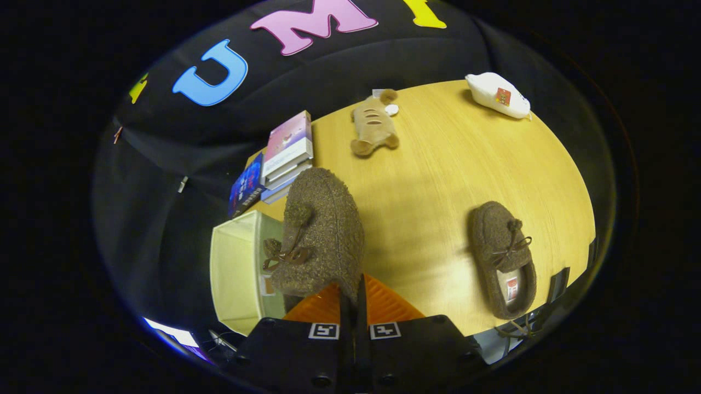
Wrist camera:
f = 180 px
### In terms of distance from the camera, does the worktop seen at (x=438, y=180) exceed the surface at (x=328, y=242)? Return a boolean.
True

### Quick one: depth of the surface at (x=411, y=140) in mm? No need to be exact. Write numbers in words.
Four hundred millimetres

### Length of the straight line joining the surface at (x=473, y=229) and the surface at (x=411, y=140) in mm? No need to be exact. Write numbers in words.
Two hundred seventy-nine millimetres

### Q: distance between the surface at (x=374, y=158) and the worktop seen at (x=438, y=180) in mm? No need to be exact. Write numbers in words.
One hundred seventy-one millimetres

### How much is the distance from the surface at (x=449, y=150) to the open cream storage box seen at (x=235, y=273) in mm? No need to be exact. Write numbers in words.
Six hundred three millimetres

### I'd like the distance from the camera to the open cream storage box seen at (x=235, y=273). Measure in mm. No need to be exact. Write numbers in words.
Three hundred thirty-eight millimetres

### Under 700 millimetres from the camera, the surface at (x=374, y=158)? Return a boolean.
True

### Estimate depth: the surface at (x=449, y=150). Measure in mm. No need to be exact. Write numbers in words.
Three hundred forty-four millimetres

